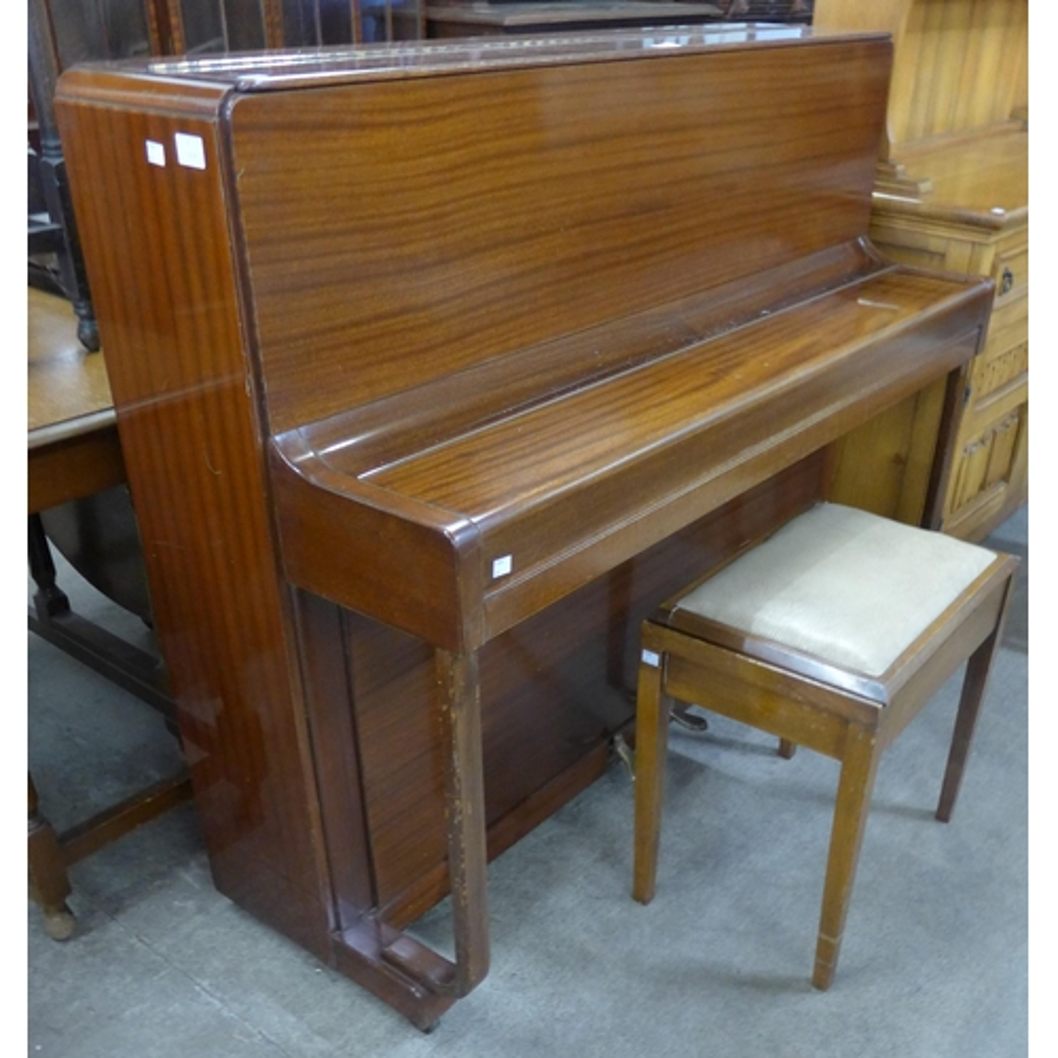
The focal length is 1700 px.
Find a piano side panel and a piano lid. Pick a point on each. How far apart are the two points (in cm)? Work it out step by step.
Piano side panel: at (199, 500), depth ≈ 250.8 cm
Piano lid: at (458, 56), depth ≈ 257.3 cm
Difference in the image plane ≈ 77.1 cm
Depth difference = 257.3 - 250.8 = 6.5 cm
Straight-line distance = √(difference in the image plane² + depth difference²) = √(77.1² + 6.5²) = 77.4 cm
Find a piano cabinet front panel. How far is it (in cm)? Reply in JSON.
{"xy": [519, 707], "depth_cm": 302.2}
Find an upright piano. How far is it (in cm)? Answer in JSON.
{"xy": [472, 415], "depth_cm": 252.9}
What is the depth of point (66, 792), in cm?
329.4
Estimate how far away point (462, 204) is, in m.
2.458
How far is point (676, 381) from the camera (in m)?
2.712
